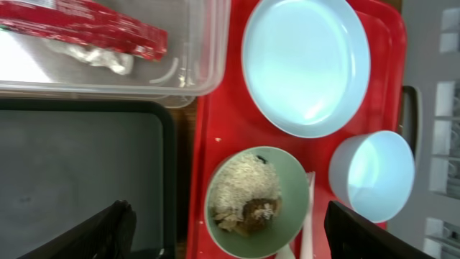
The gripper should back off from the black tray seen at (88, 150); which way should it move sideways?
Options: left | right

right

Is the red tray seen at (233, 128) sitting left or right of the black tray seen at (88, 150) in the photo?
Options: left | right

right

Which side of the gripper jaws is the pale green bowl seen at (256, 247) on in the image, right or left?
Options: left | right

right

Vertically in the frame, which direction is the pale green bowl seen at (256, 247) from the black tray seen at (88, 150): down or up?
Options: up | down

down

